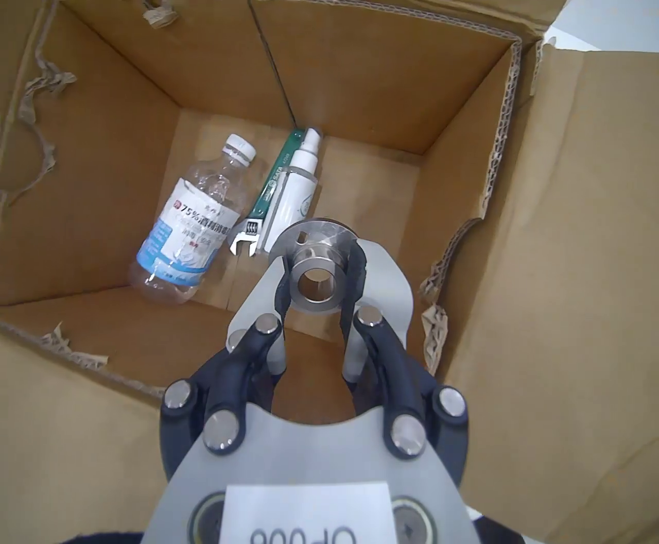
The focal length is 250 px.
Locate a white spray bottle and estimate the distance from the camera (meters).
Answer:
(298, 181), 0.241 meters

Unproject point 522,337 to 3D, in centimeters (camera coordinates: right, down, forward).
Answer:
(9.1, 3.5, 10.7)

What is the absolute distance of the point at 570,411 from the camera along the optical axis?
97 mm

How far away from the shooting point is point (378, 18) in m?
0.122

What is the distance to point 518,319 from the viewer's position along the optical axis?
4.25 inches

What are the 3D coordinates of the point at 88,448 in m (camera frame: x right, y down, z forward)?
(-0.127, 0.104, 0.121)

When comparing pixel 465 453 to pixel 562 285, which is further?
pixel 562 285

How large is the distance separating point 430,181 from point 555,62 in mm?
118

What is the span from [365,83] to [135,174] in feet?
0.782

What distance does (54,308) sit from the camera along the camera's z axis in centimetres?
18.4

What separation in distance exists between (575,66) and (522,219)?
77 millimetres

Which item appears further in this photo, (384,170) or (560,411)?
(384,170)

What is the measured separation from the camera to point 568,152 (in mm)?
102

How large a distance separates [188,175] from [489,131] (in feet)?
0.782

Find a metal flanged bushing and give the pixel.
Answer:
(316, 268)

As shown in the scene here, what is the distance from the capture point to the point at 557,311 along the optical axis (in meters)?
0.102

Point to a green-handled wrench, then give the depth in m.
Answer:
[262, 198], 0.270 m

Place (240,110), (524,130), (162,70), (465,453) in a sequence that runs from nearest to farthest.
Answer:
1. (465,453)
2. (524,130)
3. (162,70)
4. (240,110)

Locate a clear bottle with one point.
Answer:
(193,221)

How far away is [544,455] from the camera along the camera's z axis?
10.0 cm

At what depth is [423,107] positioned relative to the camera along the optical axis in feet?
0.607
